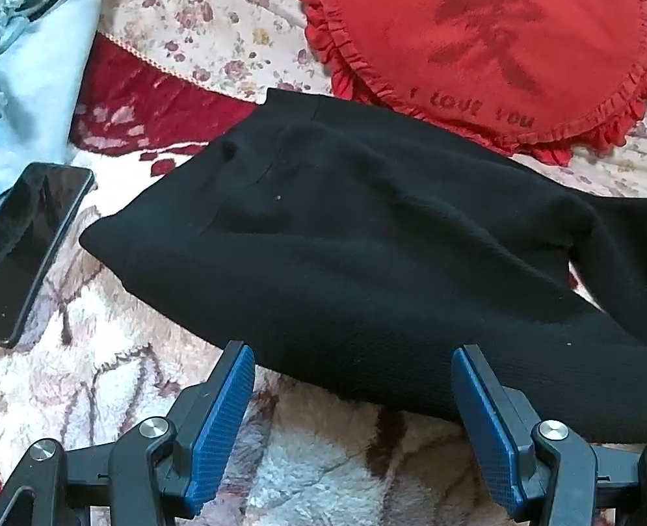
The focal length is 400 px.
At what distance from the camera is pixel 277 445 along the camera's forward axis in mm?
173

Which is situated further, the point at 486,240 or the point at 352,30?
the point at 352,30

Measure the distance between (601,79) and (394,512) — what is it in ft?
1.399

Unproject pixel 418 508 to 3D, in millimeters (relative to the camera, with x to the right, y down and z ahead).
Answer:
(41, 113, 155)

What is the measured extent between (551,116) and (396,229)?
0.266 meters

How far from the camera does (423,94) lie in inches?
14.69

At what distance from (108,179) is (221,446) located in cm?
27.2

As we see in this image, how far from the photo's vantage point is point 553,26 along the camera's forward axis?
289 millimetres

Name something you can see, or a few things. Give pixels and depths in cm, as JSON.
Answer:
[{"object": "red heart cushion", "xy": [487, 20], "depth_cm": 30.4}, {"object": "black phone", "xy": [22, 251], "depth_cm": 23.2}]

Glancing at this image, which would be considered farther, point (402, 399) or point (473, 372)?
point (402, 399)

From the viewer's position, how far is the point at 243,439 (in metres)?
0.172

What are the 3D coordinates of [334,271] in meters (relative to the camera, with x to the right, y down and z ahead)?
(0.006, 0.004, 0.204)

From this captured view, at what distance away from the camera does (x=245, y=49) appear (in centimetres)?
46.5

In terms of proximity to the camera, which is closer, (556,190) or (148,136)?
(556,190)

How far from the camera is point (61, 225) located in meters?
0.252

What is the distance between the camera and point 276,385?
0.191m

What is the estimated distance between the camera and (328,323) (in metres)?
0.173

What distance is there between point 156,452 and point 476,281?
7.09 inches
